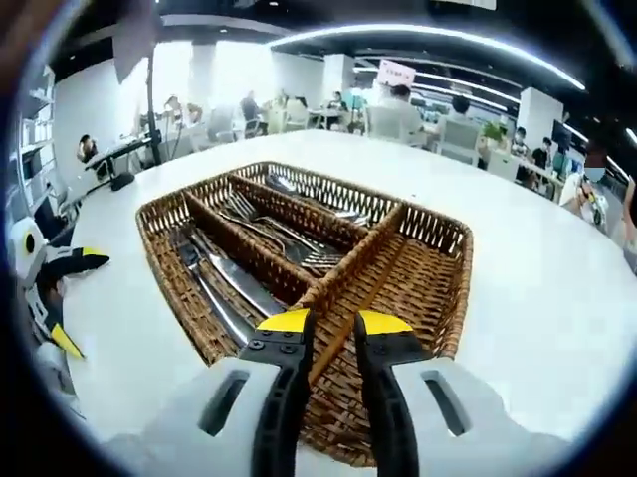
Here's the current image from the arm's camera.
- Of the spot at (417, 296) and the spot at (410, 214), which sits deeper in the scene? Answer in a sentence.
- The spot at (410, 214) sits farther back.
- Which sits closer to the camera, the spot at (398, 248) or the spot at (465, 124), in this frame? Tell me briefly.
- the spot at (398, 248)
- What's the 3D distance the spot at (398, 248) to the spot at (425, 280)? Tell me briefly.
- Somewhere around 5.6 cm.
- The spot at (425, 280) or the spot at (308, 226), which one's closer? Tell me briefly.
- The spot at (425, 280).
- how about the spot at (298, 205), is it farther than 20 cm from the camera
Reply YES or NO.
- YES
- Using depth, how far is the spot at (308, 226) from the spot at (465, 124)? Tell me briefly.
- About 211.6 cm.
